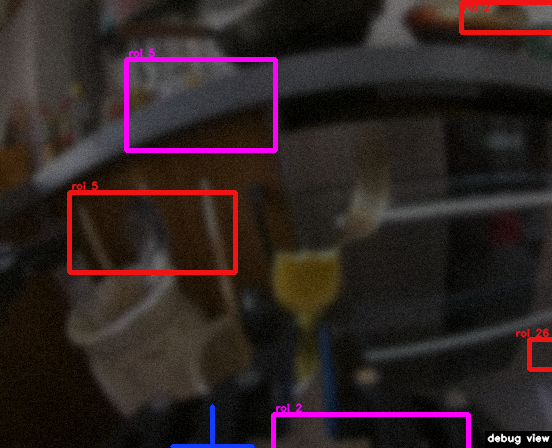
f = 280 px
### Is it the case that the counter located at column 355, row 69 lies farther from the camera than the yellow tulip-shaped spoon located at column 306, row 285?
Yes.

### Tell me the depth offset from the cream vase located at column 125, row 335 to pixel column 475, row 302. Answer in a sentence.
The front-to-back separation from the cream vase located at column 125, row 335 back to pixel column 475, row 302 is 0.239 meters.

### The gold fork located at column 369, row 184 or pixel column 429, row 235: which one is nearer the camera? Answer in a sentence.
Between the gold fork located at column 369, row 184 and pixel column 429, row 235, the one that comes first in depth is the gold fork located at column 369, row 184.

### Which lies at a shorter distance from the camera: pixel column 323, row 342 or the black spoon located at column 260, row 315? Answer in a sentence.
Between pixel column 323, row 342 and the black spoon located at column 260, row 315, the one more in the foreground is pixel column 323, row 342.

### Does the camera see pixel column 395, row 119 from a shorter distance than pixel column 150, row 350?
No.

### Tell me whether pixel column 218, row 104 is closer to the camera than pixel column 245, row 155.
Yes.

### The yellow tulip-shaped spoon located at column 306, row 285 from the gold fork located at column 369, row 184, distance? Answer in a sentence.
A straight line from the yellow tulip-shaped spoon located at column 306, row 285 to the gold fork located at column 369, row 184 would be 0.062 meters long.

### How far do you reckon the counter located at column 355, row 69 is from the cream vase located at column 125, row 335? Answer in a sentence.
Measured in 3D, the distance from the counter located at column 355, row 69 to the cream vase located at column 125, row 335 is 0.299 meters.

